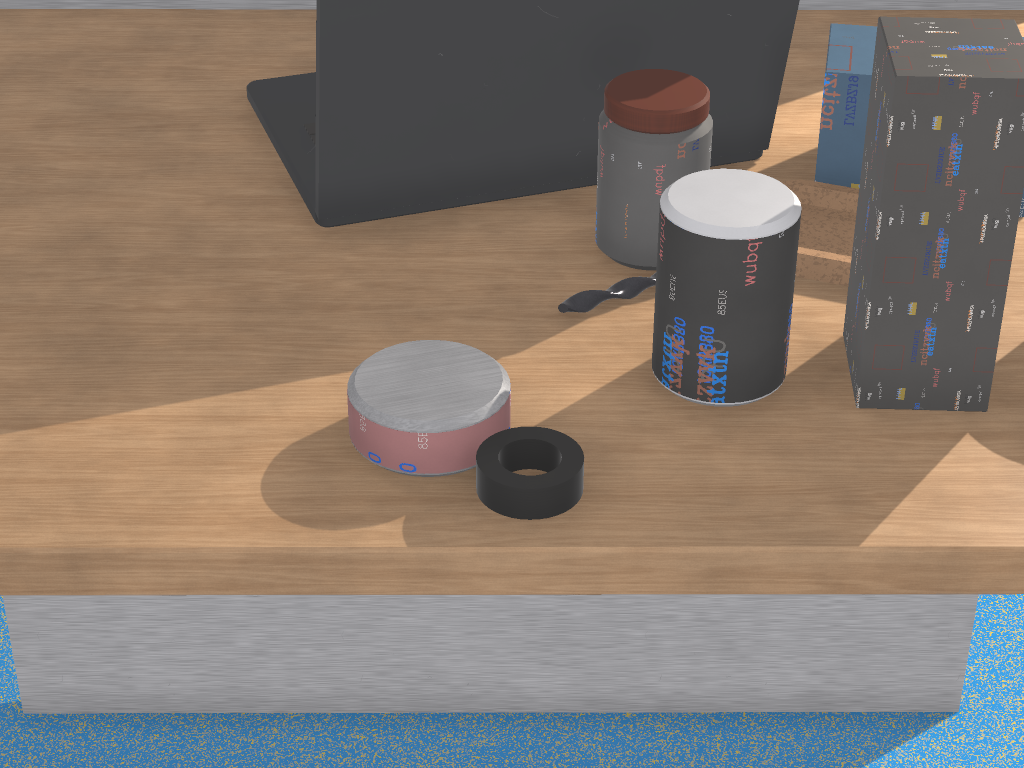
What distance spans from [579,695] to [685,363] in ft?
3.067

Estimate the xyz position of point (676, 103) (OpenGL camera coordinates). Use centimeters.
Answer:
(9.5, 16.2, -113.7)

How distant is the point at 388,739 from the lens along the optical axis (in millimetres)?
1911

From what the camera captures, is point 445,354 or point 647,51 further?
point 647,51

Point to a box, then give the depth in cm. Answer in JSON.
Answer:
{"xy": [936, 213], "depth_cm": 99.6}

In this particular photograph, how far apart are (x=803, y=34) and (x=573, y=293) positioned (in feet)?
1.407

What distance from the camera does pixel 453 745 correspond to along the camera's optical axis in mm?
1904

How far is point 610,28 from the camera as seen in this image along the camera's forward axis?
3.910 ft

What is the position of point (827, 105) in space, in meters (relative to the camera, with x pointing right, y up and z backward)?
(0.197, 0.174, -1.227)

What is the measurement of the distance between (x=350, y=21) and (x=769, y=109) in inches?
12.01

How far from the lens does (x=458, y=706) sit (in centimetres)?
193.8

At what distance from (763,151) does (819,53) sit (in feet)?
0.569

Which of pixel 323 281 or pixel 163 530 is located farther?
pixel 323 281

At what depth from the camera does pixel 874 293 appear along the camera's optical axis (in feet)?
3.357

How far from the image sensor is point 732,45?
4.046 feet

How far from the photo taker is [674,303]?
1.040m

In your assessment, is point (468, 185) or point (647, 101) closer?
point (647, 101)

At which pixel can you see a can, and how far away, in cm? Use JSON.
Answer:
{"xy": [724, 286], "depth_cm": 101.9}

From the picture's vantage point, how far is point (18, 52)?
145.6cm
